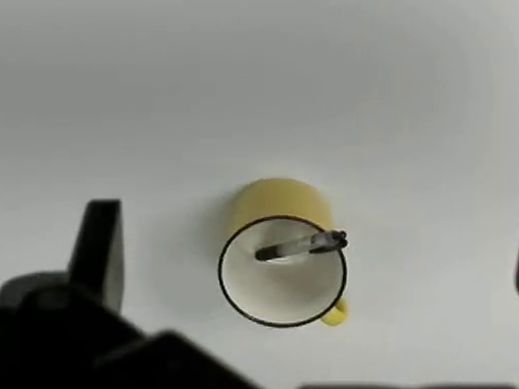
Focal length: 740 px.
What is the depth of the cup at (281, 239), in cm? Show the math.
Real size ≈ 11.8 cm
Opposite edges: (280, 178), (283, 326)
Size in the image = √((283 − 280)² + (326 − 178)²) = 148 px
Distance = focal length × real size / size in the image = 740 × 11.8 / 148 = 59.0 cm
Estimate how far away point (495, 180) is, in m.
0.60
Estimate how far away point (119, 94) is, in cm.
60.7
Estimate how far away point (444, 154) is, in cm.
60.1
